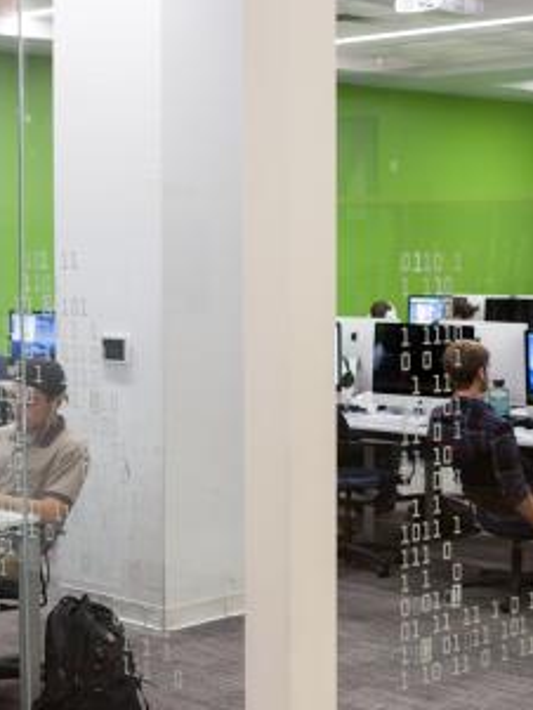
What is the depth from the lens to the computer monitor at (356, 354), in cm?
386.3
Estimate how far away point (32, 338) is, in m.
3.61
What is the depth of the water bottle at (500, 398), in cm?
424.6
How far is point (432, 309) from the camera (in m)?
3.89
